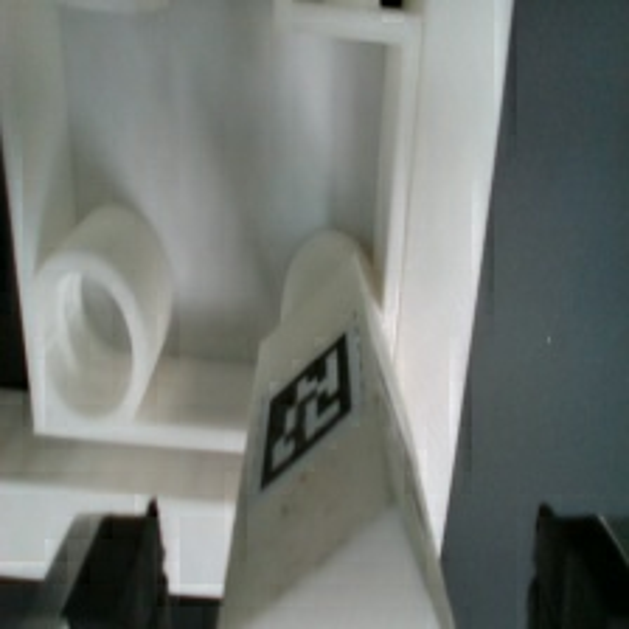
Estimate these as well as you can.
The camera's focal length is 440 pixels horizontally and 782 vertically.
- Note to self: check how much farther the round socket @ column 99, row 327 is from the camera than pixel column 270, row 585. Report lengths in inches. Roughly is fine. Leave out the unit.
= 3
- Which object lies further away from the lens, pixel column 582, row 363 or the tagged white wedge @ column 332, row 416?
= pixel column 582, row 363
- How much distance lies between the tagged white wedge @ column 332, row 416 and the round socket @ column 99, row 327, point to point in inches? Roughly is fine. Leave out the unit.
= 4
